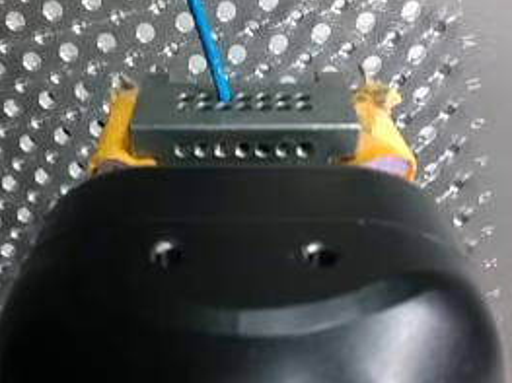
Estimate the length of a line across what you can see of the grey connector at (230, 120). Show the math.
Actual span ≈ 4.6 cm
Opposite edges: (131, 122), (357, 119)
Apparent span = √((357 - 131)² + (122 - 119)²) = 226 px
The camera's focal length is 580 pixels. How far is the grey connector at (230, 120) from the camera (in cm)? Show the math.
Distance = focal length · actual span / apparent span = 580 · 4.6 / 226 = 11.8 cm
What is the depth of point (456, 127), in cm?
28.4
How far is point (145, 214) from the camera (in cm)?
8.6
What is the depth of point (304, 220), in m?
0.08
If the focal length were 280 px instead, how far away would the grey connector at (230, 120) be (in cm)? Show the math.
Distance = focal length · actual span / apparent span = 280 · 4.6 / 226 = 5.7 cm
